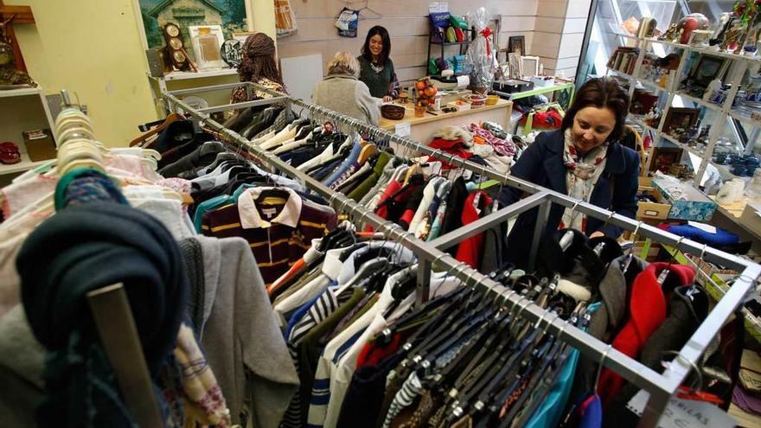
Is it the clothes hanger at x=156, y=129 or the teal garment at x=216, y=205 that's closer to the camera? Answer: teal garment
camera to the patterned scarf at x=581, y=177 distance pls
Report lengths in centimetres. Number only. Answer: 186.1
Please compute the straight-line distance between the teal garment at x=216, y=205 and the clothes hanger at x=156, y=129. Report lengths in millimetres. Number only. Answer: 899
